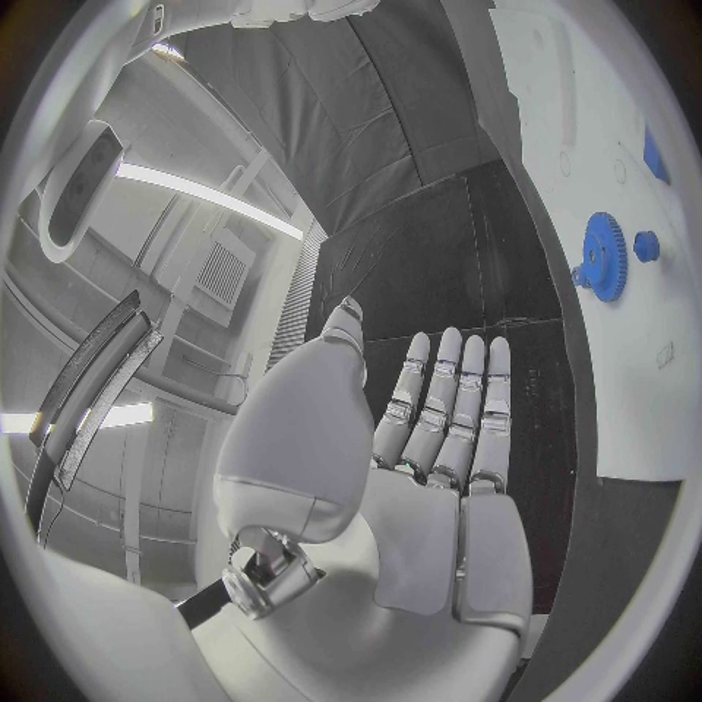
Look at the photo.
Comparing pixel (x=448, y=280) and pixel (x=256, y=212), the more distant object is pixel (x=256, y=212).
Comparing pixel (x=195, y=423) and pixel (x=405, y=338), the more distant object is pixel (x=195, y=423).
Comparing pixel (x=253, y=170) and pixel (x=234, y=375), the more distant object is pixel (x=253, y=170).
